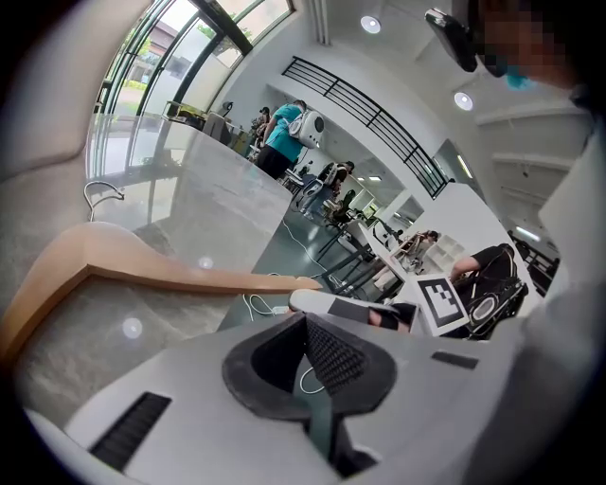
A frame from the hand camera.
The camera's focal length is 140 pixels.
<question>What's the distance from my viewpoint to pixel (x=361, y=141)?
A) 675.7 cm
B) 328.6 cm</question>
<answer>B) 328.6 cm</answer>
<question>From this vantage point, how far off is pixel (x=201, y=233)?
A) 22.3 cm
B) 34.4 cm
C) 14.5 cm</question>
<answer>C) 14.5 cm</answer>
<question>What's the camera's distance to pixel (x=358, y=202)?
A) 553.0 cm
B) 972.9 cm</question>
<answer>A) 553.0 cm</answer>
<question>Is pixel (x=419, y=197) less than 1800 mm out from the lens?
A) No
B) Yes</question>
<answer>A) No</answer>
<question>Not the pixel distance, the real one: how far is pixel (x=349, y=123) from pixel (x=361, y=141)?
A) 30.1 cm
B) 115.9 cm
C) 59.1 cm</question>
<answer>C) 59.1 cm</answer>
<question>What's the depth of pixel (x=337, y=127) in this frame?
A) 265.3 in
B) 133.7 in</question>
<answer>B) 133.7 in</answer>
